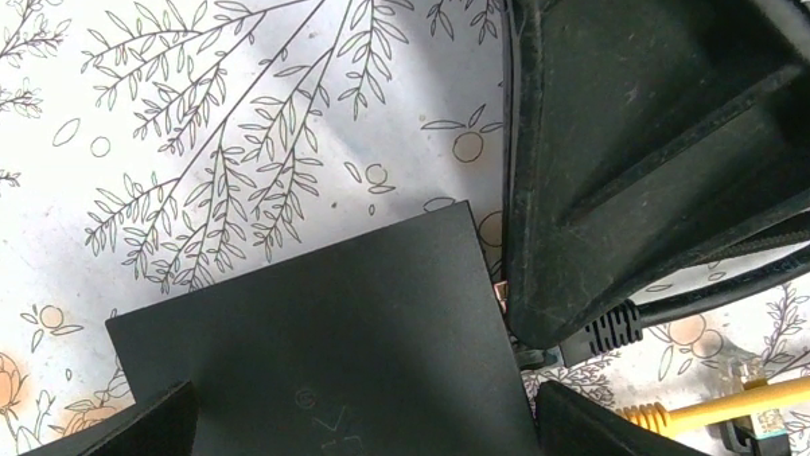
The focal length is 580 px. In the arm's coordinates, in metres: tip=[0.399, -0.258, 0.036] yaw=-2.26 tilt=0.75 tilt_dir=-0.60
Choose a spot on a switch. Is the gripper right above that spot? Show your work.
Switch: pixel (369, 443)
Spot straight below the gripper: (368, 387)
Offset right in the image ≈ 0.000 m
Offset up in the image ≈ -0.014 m
Image right, in the arm's axes = (cos(yaw), sin(yaw)) = (cos(-2.26), sin(-2.26)) = (-0.636, -0.772)
Image up, in the arm's axes = (-sin(yaw), cos(yaw)) = (0.772, -0.636)
Move = offset right × image right + offset up × image up = 0.000 × (-0.636, -0.772) + (-0.014) × (0.772, -0.636) = (-0.011, 0.009) m
Goal = tip + move = (0.399, -0.258) + (-0.011, 0.009) = (0.388, -0.249) m
Length of the move = √((-0.011)² + 0.009²) = 0.014 m
Lined up (within 0.02 m)? 0.014 < 0.02, so yes
